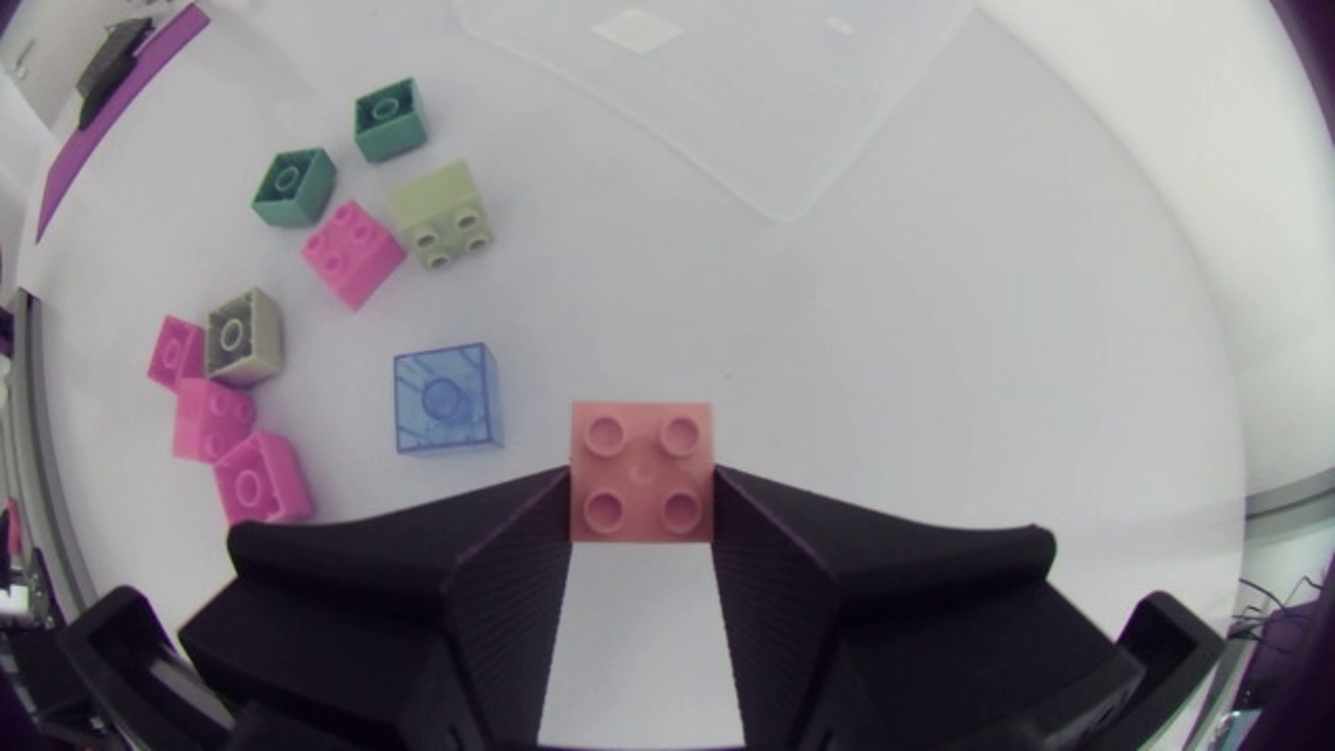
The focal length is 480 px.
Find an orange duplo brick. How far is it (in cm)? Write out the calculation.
Location: (641, 464)
Edge pixels: (642, 403), (642, 541)
Size in pixels = 541 - 403 = 138 px
True size ≈ 3.0 cm
Distance = focal length × true size / size in pixels = 480 × 3.0 / 138 = 10.4 cm
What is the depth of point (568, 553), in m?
0.096
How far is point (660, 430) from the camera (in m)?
0.099
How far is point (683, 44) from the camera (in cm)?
22.5
